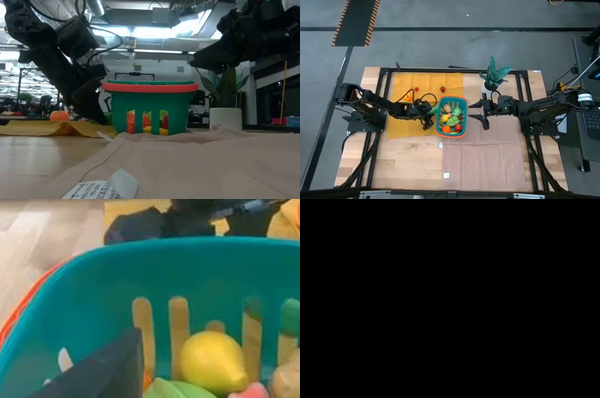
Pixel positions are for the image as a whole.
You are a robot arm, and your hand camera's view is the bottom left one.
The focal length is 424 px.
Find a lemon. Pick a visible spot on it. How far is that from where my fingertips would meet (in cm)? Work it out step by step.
Where the fingertips would meet: pixel (227, 360), depth ≈ 10.9 cm
Lemon: pixel (214, 359), depth ≈ 27.7 cm
Forward = object depth − fingertip depth = 27.7 − 10.9 = 16.8 cm
Right of the fingertips ≈ 0.8 cm
Down from the fingertips ≈ 2.8 cm
Straight-line distance = √(forward² + right² + down²) = √(16.8² + 0.8² + 2.8²) = 17.1 cm
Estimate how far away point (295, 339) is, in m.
0.298
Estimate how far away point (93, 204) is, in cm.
55.8
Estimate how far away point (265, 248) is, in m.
0.274
